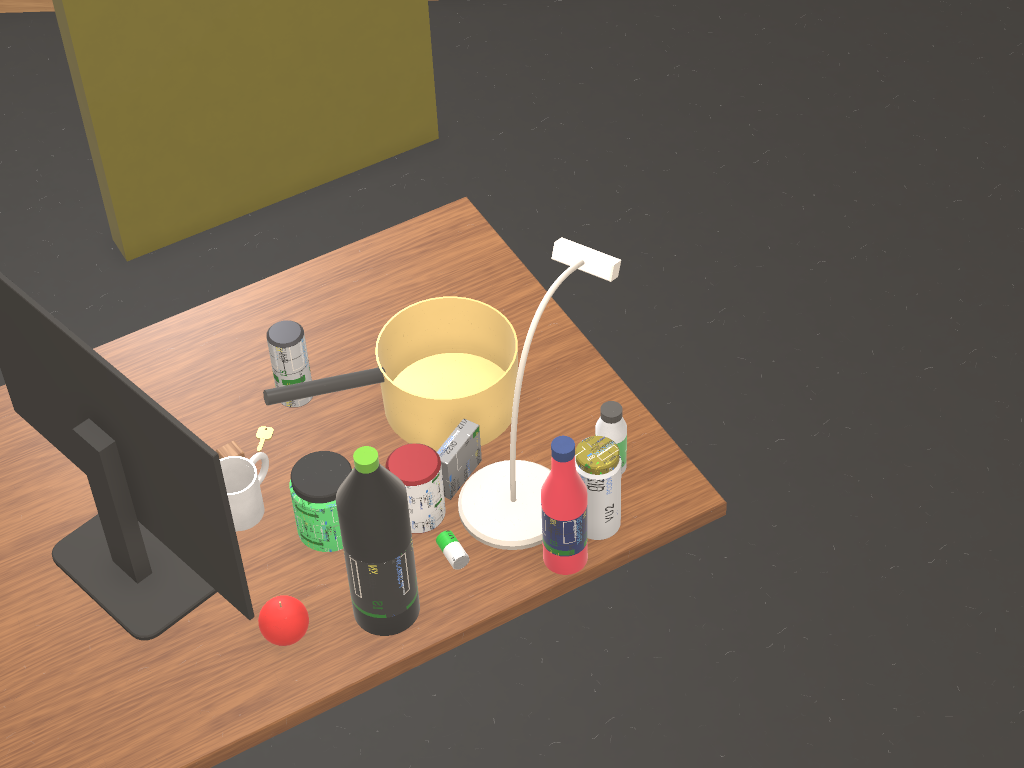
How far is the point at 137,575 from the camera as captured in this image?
2.577 metres

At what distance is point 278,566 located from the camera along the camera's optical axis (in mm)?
2611

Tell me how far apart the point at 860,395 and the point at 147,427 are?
2.109 metres

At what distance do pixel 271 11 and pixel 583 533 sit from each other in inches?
78.16

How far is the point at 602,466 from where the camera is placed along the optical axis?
251.1 centimetres

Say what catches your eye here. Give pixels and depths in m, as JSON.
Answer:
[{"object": "monitor", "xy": [124, 478], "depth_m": 2.451}, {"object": "jar", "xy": [601, 484], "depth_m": 2.530}]

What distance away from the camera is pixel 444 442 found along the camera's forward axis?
104.29 inches

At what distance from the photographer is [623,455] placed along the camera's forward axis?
8.769ft

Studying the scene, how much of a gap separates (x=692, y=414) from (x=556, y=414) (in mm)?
1288

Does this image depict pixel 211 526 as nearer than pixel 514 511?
Yes

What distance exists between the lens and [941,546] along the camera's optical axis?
377.6 centimetres

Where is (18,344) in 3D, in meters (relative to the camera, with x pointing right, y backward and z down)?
(-0.630, -2.477, -0.050)

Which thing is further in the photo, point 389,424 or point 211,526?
point 389,424

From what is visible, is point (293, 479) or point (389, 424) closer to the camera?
point (293, 479)

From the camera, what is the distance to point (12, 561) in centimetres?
263.2

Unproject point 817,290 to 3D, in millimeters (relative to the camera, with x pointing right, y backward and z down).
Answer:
(671, -4262, -205)

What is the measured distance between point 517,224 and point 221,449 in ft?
6.004

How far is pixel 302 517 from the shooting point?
8.459 feet
